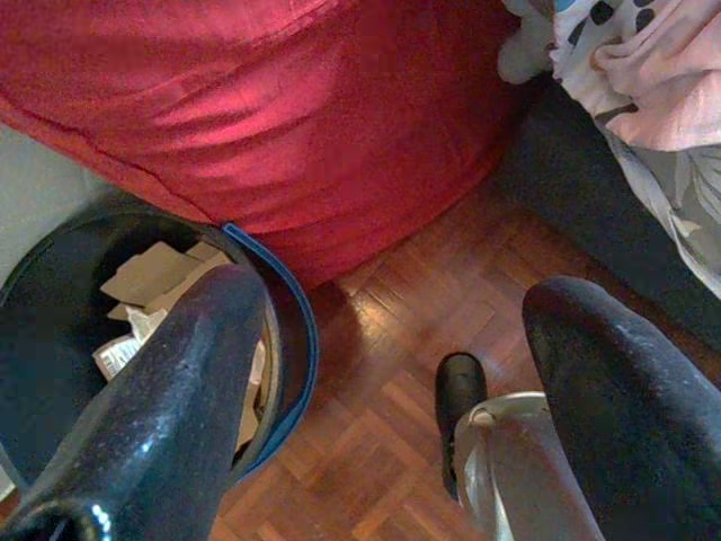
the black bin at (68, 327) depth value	50 cm
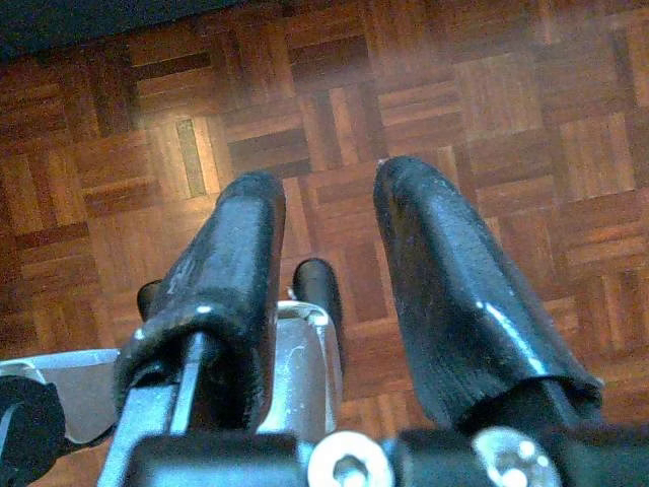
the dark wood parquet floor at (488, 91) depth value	67 cm
